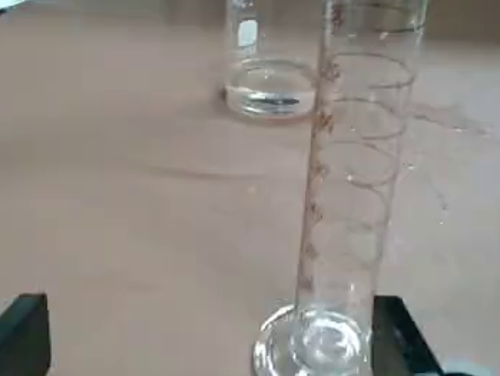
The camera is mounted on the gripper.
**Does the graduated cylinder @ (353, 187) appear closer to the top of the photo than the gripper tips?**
yes

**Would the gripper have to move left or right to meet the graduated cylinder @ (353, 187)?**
right

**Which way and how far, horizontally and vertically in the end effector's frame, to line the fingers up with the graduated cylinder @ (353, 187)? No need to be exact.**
right 4 centimeters / up 3 centimeters

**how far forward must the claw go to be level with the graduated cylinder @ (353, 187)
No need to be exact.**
~2 centimeters

